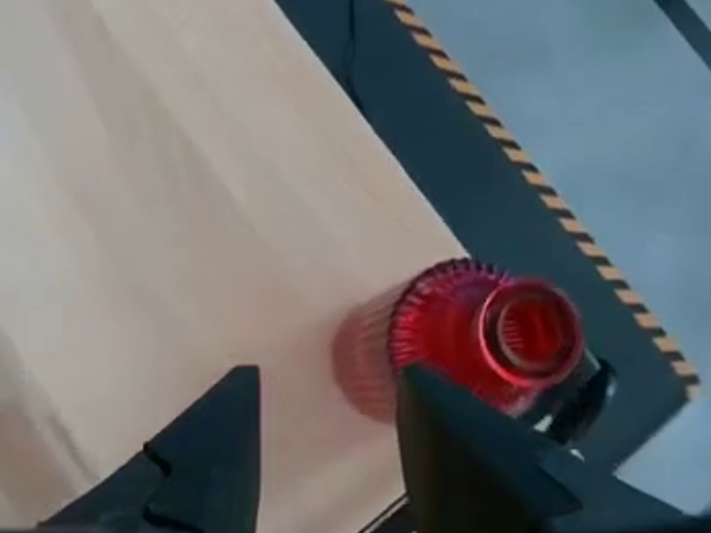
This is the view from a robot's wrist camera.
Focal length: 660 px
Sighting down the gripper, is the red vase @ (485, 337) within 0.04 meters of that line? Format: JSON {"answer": false}
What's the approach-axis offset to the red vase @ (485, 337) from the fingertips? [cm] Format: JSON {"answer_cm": 7.0}
